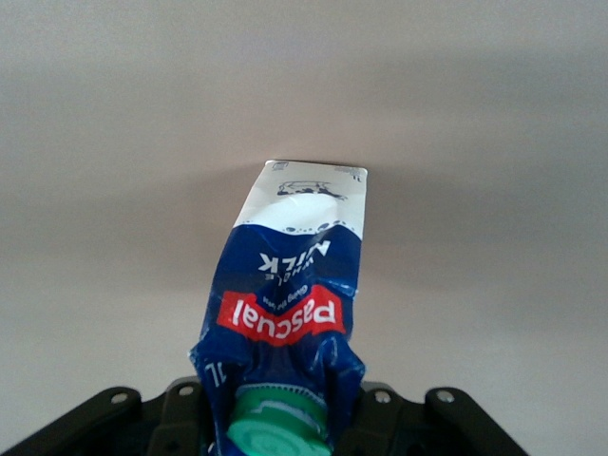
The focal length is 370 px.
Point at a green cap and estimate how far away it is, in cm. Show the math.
Position in the image: (277, 422)
Endpoints: (232, 421), (326, 421)
Span in the image = 326 - 232 = 94 px
Physical span ≈ 2.9 cm
Depth = focal length × physical span / span in the image = 370 × 2.9 / 94 = 11.4 cm
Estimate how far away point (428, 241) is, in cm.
30.3
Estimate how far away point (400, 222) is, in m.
0.294
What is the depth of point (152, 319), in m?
0.354
